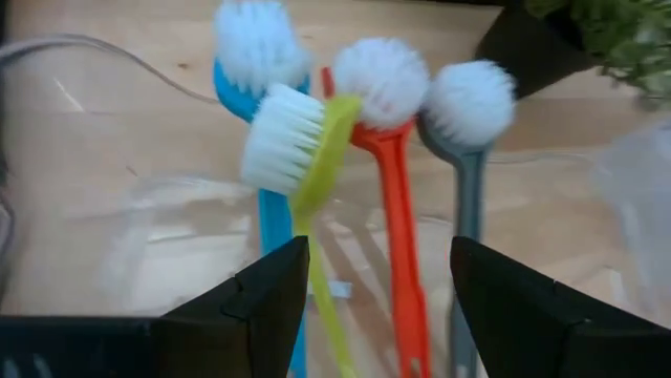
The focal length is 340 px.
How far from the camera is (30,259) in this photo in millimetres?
179

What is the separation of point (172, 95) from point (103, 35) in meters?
0.06

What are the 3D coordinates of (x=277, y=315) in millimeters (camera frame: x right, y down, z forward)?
(-13, 27, 74)

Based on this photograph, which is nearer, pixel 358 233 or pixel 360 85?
pixel 360 85

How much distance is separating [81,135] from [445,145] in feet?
0.69

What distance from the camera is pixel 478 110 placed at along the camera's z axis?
14.3cm

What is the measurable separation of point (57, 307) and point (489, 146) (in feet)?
0.76

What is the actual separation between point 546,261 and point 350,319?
0.17 metres

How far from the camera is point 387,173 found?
0.475 feet

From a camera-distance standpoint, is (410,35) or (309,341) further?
(410,35)

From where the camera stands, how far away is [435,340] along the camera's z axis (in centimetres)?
23.1

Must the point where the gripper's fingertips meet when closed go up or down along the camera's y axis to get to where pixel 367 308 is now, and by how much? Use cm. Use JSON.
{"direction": "down", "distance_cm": 5.6}

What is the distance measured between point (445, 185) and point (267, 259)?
20.8cm

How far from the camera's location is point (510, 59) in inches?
10.13

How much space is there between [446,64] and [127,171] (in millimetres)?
263

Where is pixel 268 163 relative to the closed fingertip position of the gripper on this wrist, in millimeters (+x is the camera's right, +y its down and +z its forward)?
(-34, -29, 8)

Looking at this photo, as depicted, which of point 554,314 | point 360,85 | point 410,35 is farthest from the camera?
point 410,35

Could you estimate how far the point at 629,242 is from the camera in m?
0.30

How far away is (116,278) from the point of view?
0.616ft

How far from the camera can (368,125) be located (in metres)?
0.13

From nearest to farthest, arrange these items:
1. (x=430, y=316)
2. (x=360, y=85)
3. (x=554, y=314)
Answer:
(x=554, y=314) < (x=360, y=85) < (x=430, y=316)

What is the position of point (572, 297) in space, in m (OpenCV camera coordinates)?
(0.047, 0.021, 0.067)

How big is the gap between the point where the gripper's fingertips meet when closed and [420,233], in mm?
148

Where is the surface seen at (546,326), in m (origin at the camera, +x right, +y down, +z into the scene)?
(0.040, 0.025, 0.064)

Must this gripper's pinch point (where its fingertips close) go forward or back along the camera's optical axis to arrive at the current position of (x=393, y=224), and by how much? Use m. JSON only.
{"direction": "forward", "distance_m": 0.041}

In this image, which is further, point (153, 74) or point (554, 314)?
point (153, 74)

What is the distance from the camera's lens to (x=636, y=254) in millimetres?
301
